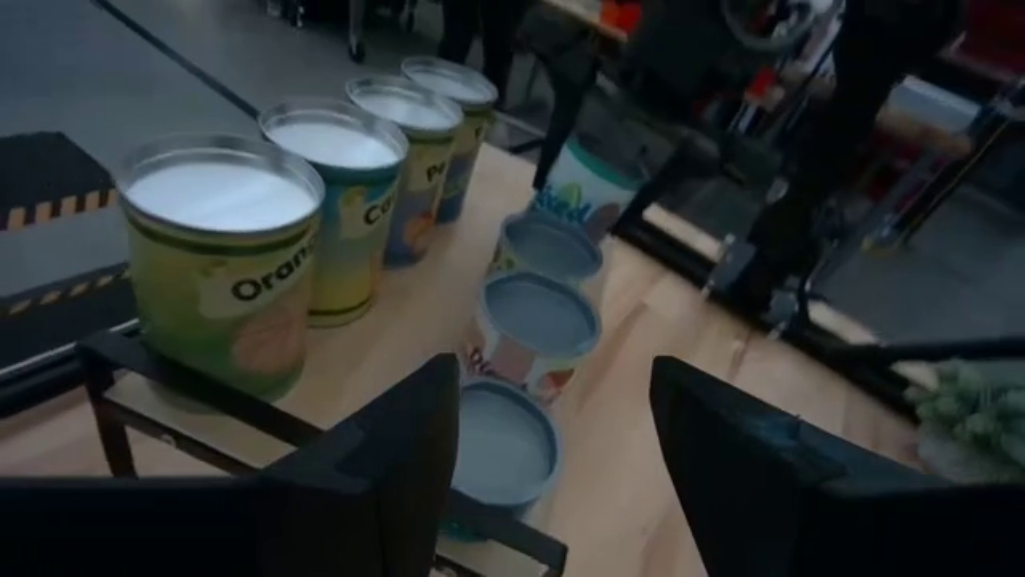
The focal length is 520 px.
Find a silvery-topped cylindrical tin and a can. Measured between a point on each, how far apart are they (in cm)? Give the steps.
Silvery-topped cylindrical tin: pixel (532, 335), depth ~ 24.9 cm
Can: pixel (349, 143), depth ~ 24.1 cm
Gap in the image plane ~ 12.4 cm
Depth gap = 24.9 - 24.1 = 0.8 cm
Total distance = sqrt(gap in the image plane**2 + depth gap**2) = sqrt(12.4**2 + 0.8**2) = 12.4 cm
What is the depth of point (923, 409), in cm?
58.4
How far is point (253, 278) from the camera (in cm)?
18.5
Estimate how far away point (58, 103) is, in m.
2.12
